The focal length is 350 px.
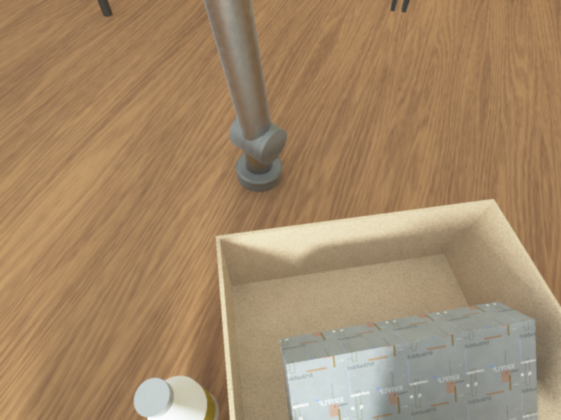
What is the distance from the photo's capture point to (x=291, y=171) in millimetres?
743

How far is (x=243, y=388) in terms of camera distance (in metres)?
0.510

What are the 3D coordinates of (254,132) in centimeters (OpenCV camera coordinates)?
(-4.3, -13.1, 58.8)

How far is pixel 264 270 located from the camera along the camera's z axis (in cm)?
56.6

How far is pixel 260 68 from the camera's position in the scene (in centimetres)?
49.2

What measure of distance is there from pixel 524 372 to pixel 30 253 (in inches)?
30.55

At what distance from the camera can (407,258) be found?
0.630m

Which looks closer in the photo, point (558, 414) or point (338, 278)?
point (558, 414)

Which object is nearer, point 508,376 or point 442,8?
point 508,376

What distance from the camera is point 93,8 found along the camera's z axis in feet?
3.563

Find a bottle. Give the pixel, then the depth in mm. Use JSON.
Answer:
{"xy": [175, 400], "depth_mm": 322}

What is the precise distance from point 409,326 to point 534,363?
0.152 m

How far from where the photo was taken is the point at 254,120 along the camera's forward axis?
563 mm

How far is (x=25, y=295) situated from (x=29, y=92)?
0.554m

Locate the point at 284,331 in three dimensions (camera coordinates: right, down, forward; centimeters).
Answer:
(0.6, 19.4, 55.6)

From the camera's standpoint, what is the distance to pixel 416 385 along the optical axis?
40.2cm

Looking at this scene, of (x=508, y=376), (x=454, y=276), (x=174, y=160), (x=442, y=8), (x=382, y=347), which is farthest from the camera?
(x=442, y=8)

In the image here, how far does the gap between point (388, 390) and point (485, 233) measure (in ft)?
0.924
